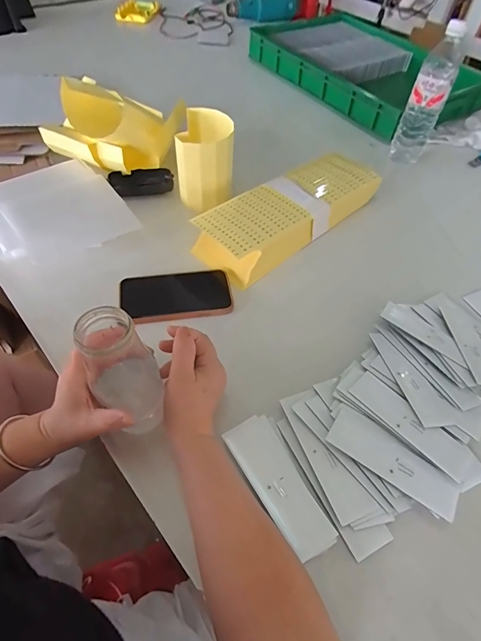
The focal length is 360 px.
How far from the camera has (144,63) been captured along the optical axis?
1.243m

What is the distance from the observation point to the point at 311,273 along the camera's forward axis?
1.872ft

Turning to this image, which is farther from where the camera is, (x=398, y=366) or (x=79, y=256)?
(x=79, y=256)

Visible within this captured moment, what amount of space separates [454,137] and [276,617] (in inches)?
37.69

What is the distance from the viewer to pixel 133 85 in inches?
51.83

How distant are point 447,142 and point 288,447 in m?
0.801

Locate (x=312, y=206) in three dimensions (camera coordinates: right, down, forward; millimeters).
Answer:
(116, -181, 579)

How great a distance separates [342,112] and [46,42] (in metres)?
0.956

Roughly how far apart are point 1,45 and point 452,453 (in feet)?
4.875

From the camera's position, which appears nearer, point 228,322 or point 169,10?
point 228,322

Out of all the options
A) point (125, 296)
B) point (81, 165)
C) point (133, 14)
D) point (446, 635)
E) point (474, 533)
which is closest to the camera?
point (446, 635)

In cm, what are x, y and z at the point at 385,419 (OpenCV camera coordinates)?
(15.7, 10.7, 38.1)

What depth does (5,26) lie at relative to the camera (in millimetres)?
1090

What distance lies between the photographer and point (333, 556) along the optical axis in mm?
320

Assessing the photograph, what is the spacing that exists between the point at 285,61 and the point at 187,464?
40.32 inches

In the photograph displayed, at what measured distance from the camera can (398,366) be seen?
0.435 m

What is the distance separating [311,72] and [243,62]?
254 millimetres

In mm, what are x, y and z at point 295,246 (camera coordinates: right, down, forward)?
(87, -115, 567)

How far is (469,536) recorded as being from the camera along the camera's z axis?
1.121 ft

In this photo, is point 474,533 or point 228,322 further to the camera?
point 228,322

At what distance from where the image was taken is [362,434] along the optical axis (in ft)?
1.216

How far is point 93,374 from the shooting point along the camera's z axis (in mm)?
333

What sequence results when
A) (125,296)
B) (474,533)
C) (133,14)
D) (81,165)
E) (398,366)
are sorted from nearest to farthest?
(474,533), (398,366), (125,296), (81,165), (133,14)
